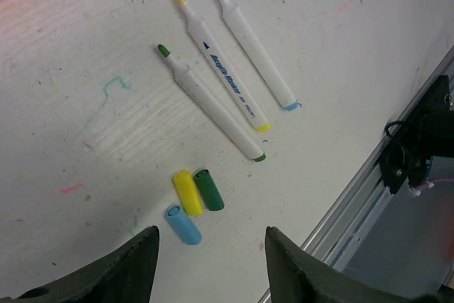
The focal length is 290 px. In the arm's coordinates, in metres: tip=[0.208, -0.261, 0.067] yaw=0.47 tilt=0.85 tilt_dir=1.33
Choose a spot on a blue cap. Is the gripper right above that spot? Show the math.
Blue cap: pixel (177, 217)
Where the gripper would land: (164, 201)
Offset right in the image ≈ 0.006 m
Offset up in the image ≈ -0.011 m
Image right, in the arm's axes = (cos(yaw), sin(yaw)) = (cos(0.47), sin(0.47)) = (0.892, 0.453)
Image up, in the arm's axes = (-sin(yaw), cos(yaw)) = (-0.453, 0.892)
Move = offset right · image right + offset up · image up = 0.006 · (0.892, 0.453) + (-0.011) · (-0.453, 0.892) = (0.010, -0.007) m
Goal = tip + move = (0.208, -0.261) + (0.010, -0.007) = (0.218, -0.268) m
Distance to move = √(0.010² + (-0.007)²) = 0.012 m
Lined up (within 0.02 m)? 0.012 < 0.02, so yes
